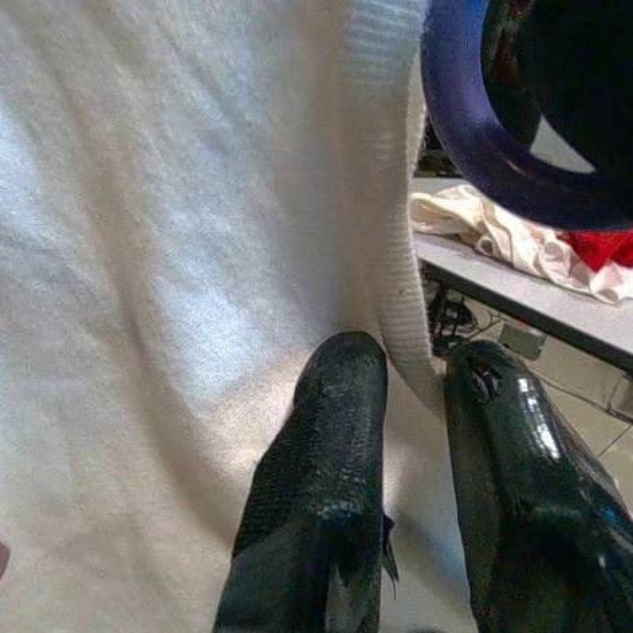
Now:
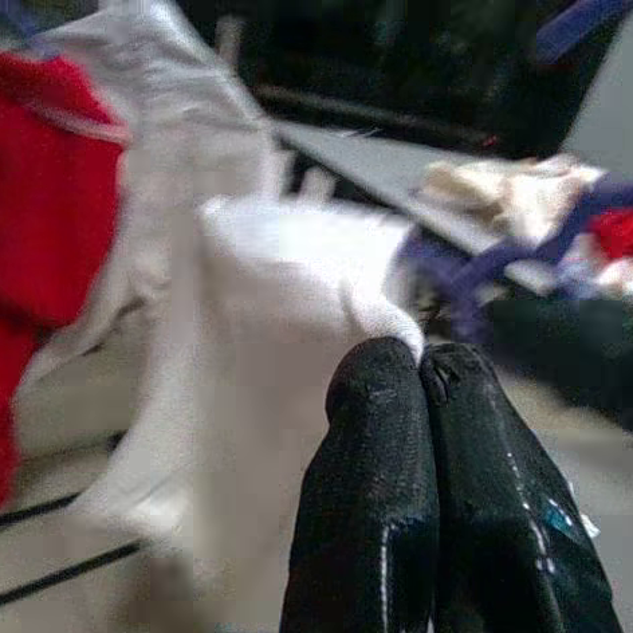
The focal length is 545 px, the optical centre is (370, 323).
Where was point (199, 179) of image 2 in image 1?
hidden
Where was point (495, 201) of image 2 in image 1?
[477, 224]
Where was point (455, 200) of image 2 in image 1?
[436, 228]
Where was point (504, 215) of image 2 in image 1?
[489, 236]
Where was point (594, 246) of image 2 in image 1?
[575, 257]
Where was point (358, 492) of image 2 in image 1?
on the gripper
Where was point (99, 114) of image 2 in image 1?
hidden
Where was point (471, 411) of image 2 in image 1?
on the gripper
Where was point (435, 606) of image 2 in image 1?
on the gripper
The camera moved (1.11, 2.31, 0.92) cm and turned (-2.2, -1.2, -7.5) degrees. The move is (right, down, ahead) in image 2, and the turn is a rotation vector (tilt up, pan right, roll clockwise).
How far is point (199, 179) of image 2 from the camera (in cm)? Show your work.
Same point in image 1: hidden, so can't triangulate
Depth ≈ 60.0 cm
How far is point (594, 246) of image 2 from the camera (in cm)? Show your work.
Same point in image 1: (575, 257)
Lens distortion: small
With the camera's turn undone = (575, 257) rotated by (2.2, 1.2, 7.5) degrees = (597, 264)
Shift in y = 264 - 246 = 18 px
Pixels from centre = 264 - 323 = -59 px
Depth = (focal length × move down - pixels from centre × move ahead) / shift = (545 × 2.31 - (-59) × 0.92) / 18 = (1258.95 - (-54.28)) / 18 = 1313.23 / 18 = 73.0 cm
